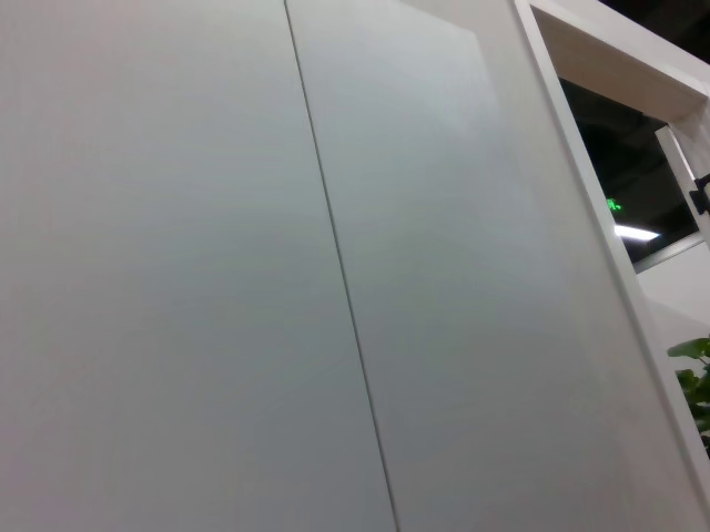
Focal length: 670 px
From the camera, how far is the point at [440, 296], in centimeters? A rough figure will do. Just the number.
84
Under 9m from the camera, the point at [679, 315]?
Yes
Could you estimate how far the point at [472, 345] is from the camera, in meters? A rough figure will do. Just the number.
0.84
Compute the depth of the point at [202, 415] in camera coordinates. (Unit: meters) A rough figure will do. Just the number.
0.58
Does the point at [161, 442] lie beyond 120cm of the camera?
No
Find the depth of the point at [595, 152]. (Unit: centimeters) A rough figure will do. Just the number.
463
